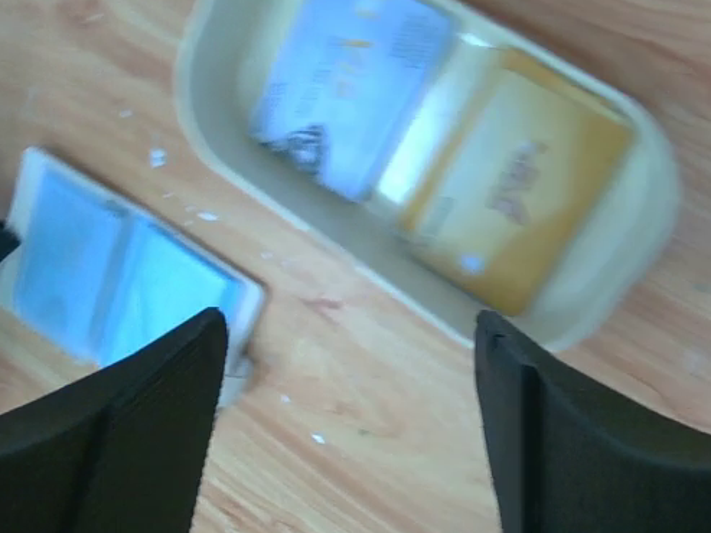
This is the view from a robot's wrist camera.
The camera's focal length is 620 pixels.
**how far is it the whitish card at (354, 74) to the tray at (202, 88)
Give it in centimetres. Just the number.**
6.5

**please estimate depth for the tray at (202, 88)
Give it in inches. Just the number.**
10.3

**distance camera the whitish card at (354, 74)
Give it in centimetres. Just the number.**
25.6

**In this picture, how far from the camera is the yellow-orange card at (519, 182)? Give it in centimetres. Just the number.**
23.9

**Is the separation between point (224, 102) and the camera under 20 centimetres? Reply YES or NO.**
NO.

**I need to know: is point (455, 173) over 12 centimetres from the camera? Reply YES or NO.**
YES.

